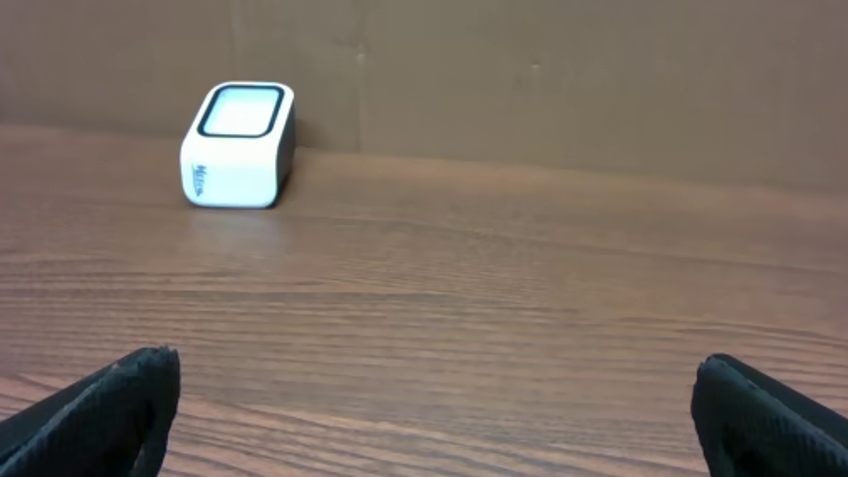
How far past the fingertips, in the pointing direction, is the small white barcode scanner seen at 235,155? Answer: 384 millimetres more.
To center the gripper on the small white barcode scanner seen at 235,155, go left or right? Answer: My answer: left.
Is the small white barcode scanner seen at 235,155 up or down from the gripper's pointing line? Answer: It's down.
